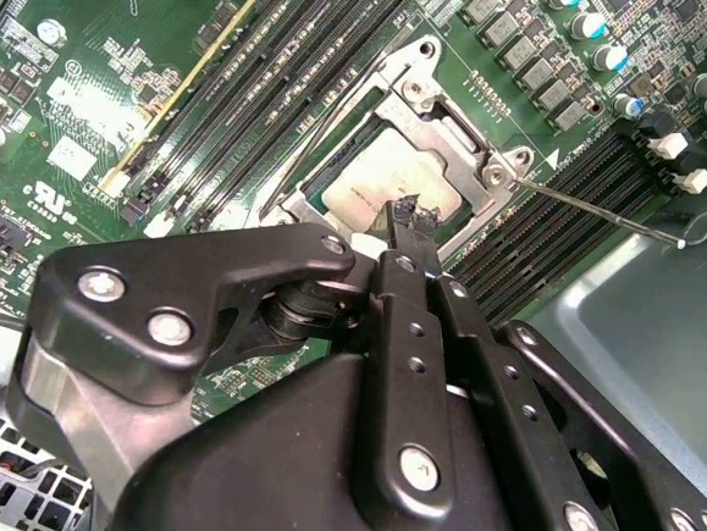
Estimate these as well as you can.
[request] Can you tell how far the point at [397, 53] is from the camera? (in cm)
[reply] The point at [397, 53] sits about 16.4 cm away.
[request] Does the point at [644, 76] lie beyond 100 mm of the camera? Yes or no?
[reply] yes
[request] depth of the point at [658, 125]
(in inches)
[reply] The depth is 6.5 in.
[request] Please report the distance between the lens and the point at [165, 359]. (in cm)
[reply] Maybe 6.8 cm.
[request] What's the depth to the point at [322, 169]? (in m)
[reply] Around 0.180 m.
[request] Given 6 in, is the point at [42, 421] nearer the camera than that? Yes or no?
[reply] yes
